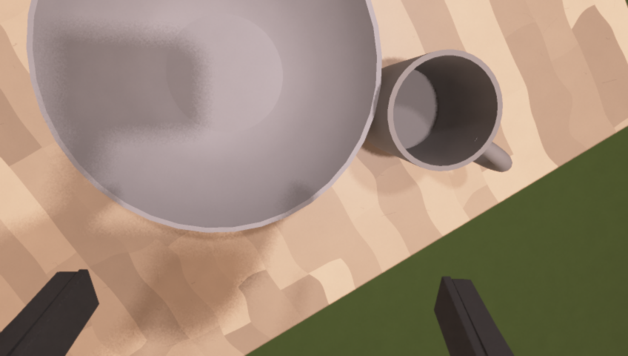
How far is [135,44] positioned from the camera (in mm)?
246

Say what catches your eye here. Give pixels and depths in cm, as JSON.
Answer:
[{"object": "bowl", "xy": [207, 101], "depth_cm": 26.4}, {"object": "mug", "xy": [440, 113], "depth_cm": 28.1}]

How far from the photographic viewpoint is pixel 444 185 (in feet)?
0.982

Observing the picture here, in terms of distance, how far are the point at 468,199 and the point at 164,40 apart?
0.255 m

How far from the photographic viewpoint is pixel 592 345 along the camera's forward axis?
4.642 feet

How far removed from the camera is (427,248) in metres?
1.262

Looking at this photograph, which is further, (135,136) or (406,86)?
(406,86)

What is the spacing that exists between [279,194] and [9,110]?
193 mm

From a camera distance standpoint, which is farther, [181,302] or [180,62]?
[181,302]

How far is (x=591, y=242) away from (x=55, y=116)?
160.3cm

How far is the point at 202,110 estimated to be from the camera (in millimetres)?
264

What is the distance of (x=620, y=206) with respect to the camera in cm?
131.0

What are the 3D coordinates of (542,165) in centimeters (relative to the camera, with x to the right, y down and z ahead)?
(18.5, -1.0, 30.5)

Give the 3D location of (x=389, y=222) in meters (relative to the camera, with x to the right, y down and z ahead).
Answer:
(0.060, 0.036, 0.301)

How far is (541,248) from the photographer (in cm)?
130.9

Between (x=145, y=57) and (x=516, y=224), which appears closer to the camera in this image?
(x=145, y=57)

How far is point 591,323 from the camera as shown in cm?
139.5
